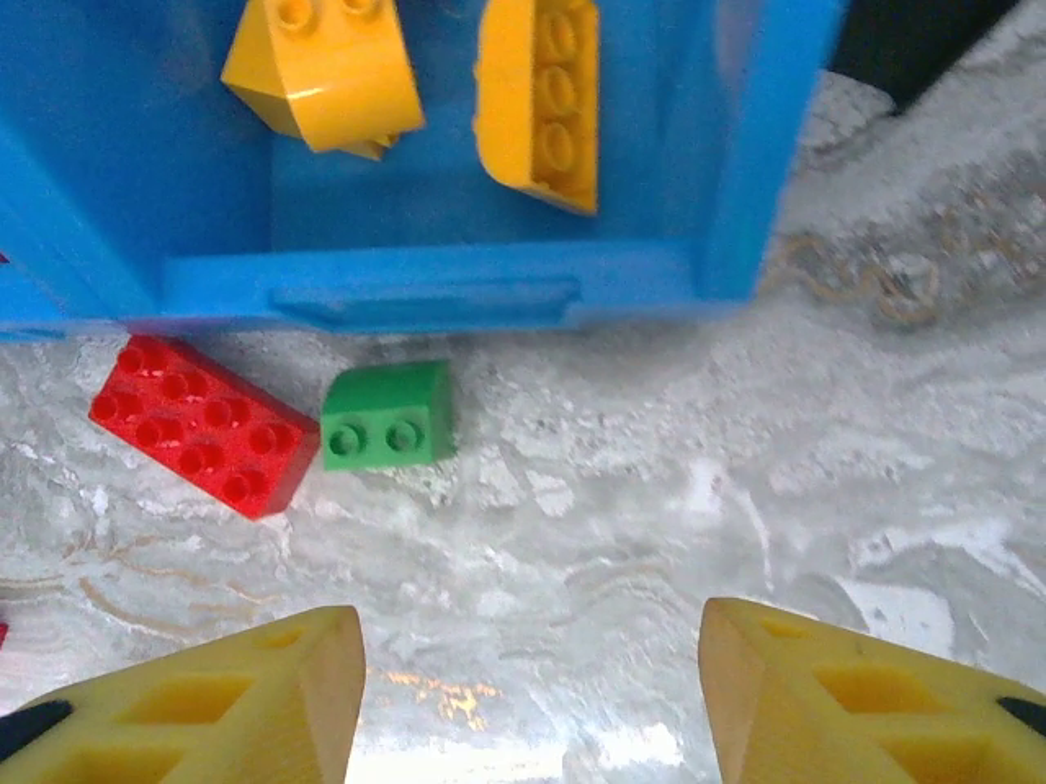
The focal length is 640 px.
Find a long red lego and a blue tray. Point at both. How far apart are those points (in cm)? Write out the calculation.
Long red lego: pixel (205, 423), depth ≈ 18.9 cm
Blue tray: pixel (157, 213), depth ≈ 15.3 cm
Offset across the image ≈ 5.3 cm
Depth offset = 18.9 − 15.3 = 3.6 cm
Total distance = √(offset across the image² + depth offset²) = √(5.3² + 3.6²) = 6.4 cm
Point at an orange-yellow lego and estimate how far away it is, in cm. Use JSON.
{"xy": [540, 44], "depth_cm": 17.6}
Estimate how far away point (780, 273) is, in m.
0.20
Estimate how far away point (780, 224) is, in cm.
19.6
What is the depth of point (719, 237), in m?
0.13
